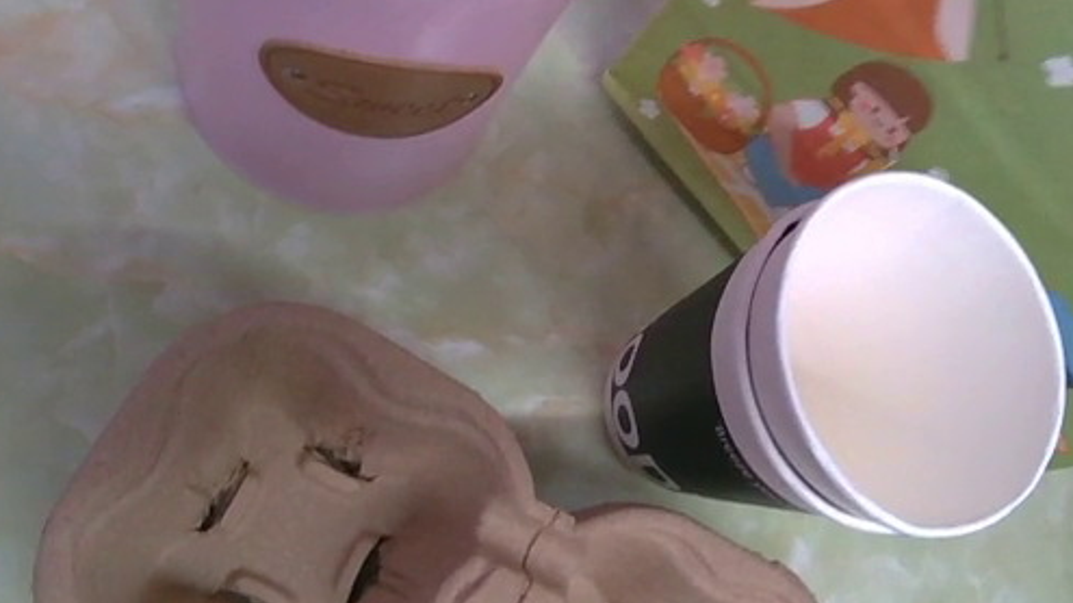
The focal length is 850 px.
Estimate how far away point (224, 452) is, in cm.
23.2
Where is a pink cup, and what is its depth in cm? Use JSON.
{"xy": [365, 18], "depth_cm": 17.6}
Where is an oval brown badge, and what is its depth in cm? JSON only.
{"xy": [358, 94], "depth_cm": 20.4}
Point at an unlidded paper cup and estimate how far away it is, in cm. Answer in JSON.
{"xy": [885, 376], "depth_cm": 26.5}
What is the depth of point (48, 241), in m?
0.253
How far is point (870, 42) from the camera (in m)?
0.238
